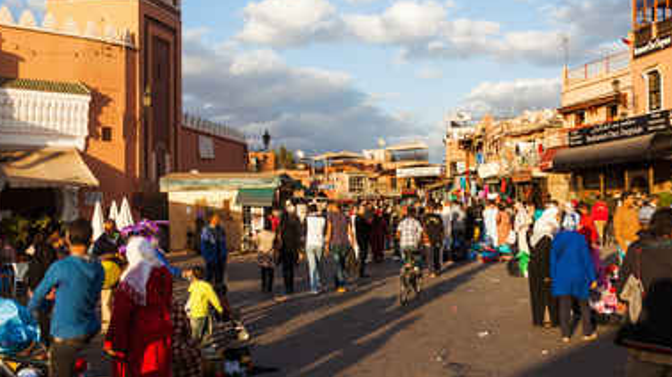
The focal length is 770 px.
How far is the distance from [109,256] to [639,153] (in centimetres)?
2475

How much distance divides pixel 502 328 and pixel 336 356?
2793 millimetres

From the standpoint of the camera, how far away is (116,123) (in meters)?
31.6

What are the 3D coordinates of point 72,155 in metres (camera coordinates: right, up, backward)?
(-9.56, 1.23, -28.99)

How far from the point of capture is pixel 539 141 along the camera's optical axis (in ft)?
132

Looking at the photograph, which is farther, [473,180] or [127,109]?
[473,180]

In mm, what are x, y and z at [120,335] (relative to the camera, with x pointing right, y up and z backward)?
(-1690, -1151, -6317)

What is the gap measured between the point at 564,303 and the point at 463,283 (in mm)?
7182

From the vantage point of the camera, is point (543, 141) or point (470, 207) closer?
point (470, 207)

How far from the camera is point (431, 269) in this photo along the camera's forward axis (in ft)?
64.0

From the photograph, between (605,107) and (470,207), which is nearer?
(470,207)

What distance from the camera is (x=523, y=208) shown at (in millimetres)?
18578

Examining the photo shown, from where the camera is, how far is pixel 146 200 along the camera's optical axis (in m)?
32.9

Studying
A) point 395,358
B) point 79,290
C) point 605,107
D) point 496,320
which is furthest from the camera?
point 605,107

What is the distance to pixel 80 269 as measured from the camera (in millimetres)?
5852

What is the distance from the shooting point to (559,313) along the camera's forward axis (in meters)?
10.3

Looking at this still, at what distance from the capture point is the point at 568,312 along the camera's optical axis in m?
9.67

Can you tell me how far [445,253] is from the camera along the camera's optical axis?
76.0 feet

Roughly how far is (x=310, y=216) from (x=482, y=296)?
3.73m

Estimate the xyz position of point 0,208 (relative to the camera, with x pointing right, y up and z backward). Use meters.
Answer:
(-11.64, -0.68, -28.13)

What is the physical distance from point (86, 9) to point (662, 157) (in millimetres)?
25037

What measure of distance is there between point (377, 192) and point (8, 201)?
38595mm

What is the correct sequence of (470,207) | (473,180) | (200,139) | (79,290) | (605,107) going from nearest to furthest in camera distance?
1. (79,290)
2. (470,207)
3. (605,107)
4. (200,139)
5. (473,180)
